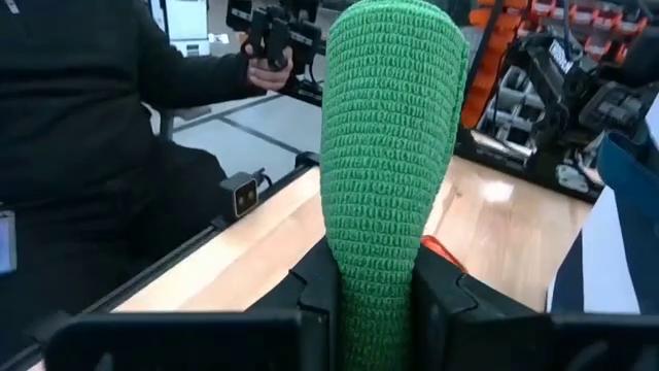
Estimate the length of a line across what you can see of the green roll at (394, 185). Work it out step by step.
Real span ≈ 2.9 cm
Edge pixels: (322, 179), (437, 190)
Span in the image = √((437 - 322)² + (190 - 179)²) = 116 px
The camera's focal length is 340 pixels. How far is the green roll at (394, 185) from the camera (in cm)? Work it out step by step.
Distance from the camera = focal length · real span / span in the image = 340 · 2.9 / 116 = 8.5 cm
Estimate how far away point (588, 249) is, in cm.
33.6
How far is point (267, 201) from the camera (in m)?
0.49
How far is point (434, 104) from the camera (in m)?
0.08
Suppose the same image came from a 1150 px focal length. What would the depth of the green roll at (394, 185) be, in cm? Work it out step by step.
Distance from the camera = focal length · real span / span in the image = 1150 · 2.9 / 116 = 28.8 cm
